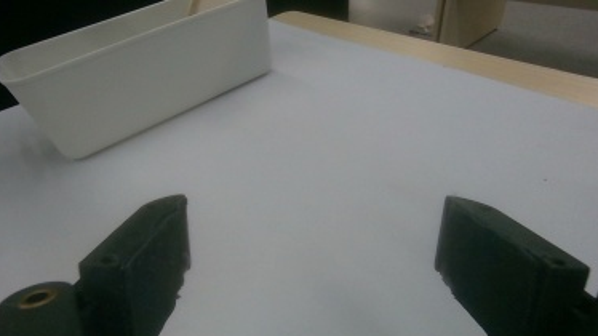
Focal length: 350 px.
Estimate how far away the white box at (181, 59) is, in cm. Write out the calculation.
Real size: about 25.9 cm
Opposite edges: (27, 110), (267, 31)
Apparent size = sqrt((267 - 27)^2 + (110 - 31)^2) = 253 px
Depth = focal length * real size / apparent size = 350 * 25.9 / 253 = 35.8 cm
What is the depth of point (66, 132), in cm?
33.4
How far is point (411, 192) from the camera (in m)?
0.264
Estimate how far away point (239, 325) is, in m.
0.208
